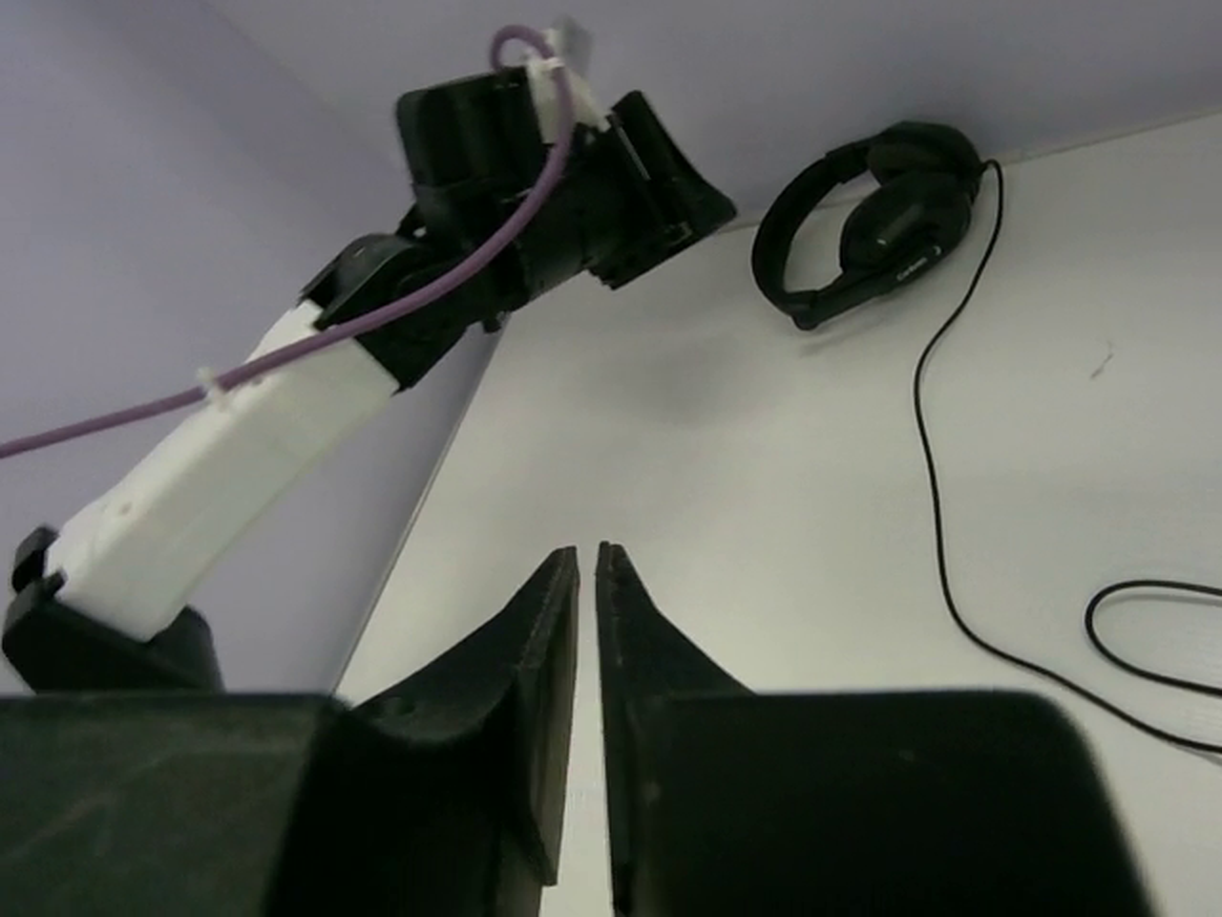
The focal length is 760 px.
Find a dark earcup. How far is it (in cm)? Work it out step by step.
Location: (905, 148)
Edges: (872, 148), (980, 163)
Span in pixels = sqrt((980 - 872)**2 + (163 - 148)**2) = 109 px
Physical span ~ 7.6 cm
Distance = focal length * physical span / span in pixels = 760 * 7.6 / 109 = 53.0 cm
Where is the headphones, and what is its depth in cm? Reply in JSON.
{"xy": [909, 224], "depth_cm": 50.6}
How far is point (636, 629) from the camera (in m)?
0.10
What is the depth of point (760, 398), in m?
0.60
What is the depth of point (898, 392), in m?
0.52
